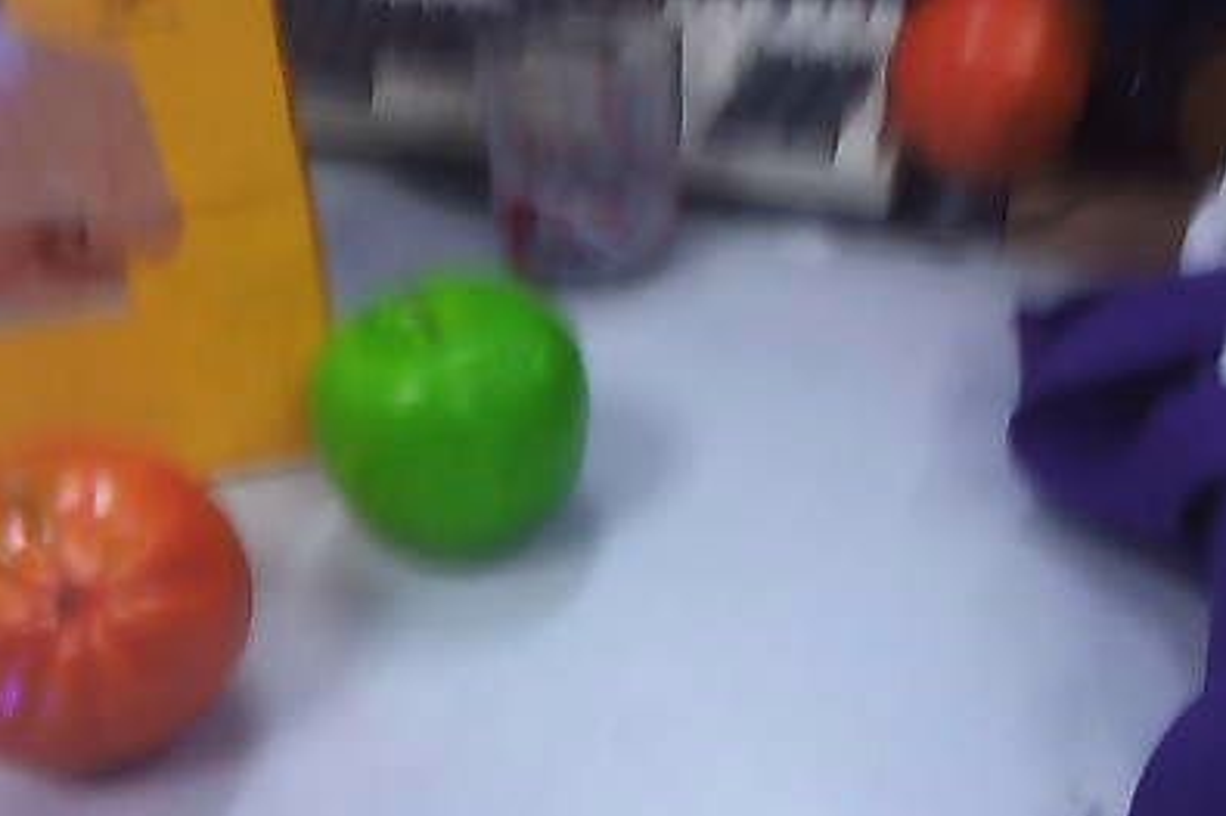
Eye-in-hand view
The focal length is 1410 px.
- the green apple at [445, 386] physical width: 2.9 inches
